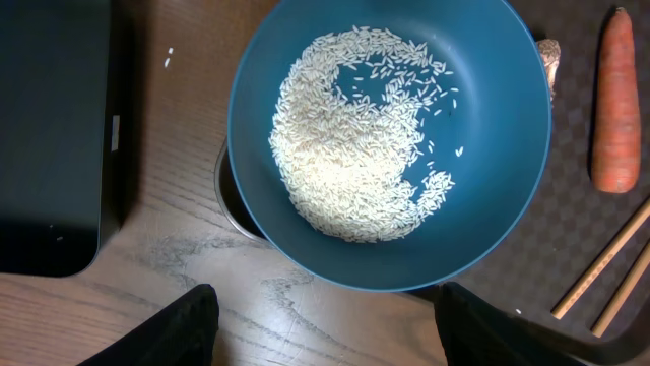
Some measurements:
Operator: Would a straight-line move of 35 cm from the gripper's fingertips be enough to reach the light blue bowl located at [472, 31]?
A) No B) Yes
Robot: B
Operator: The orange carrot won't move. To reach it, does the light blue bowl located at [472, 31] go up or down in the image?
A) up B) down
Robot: B
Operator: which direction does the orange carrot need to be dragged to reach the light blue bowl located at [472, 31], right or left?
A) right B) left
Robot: B
